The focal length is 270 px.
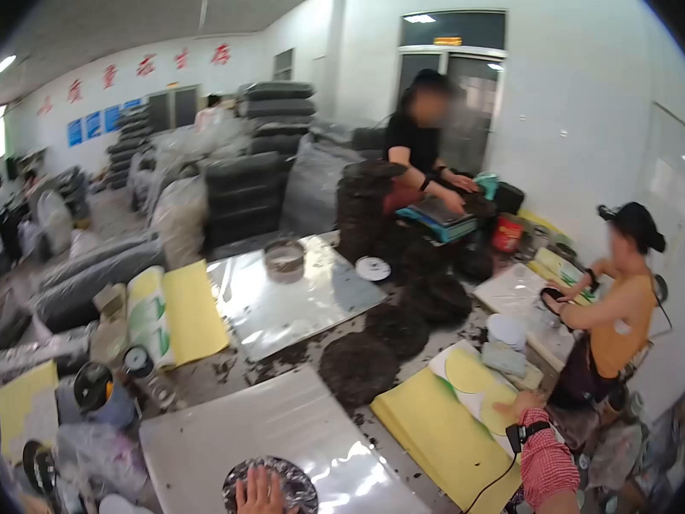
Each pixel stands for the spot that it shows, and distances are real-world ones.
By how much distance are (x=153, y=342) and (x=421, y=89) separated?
1.70 m

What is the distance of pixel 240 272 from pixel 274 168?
1.70 metres

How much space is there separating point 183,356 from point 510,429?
2.785ft

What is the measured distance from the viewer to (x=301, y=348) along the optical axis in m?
0.72

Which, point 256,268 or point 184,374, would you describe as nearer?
point 184,374

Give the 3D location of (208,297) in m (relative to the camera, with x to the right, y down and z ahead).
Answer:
(-0.475, 0.141, 0.842)

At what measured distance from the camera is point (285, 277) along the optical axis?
0.96 m

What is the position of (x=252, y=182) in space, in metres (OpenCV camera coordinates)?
(-0.866, -0.722, 2.381)

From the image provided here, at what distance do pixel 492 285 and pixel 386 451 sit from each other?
82.1cm

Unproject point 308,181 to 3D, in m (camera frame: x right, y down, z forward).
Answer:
(-0.295, -0.653, 2.221)

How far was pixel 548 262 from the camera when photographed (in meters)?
1.16

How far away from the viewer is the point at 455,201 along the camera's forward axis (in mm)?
1092

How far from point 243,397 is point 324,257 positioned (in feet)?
2.15

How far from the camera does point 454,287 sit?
0.89 m

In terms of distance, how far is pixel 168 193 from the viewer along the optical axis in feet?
5.79

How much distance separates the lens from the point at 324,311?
837 millimetres

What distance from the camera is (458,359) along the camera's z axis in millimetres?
644

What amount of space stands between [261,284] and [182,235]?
1.20 meters

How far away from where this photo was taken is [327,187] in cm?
208.5

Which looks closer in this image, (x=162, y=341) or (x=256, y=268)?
(x=162, y=341)
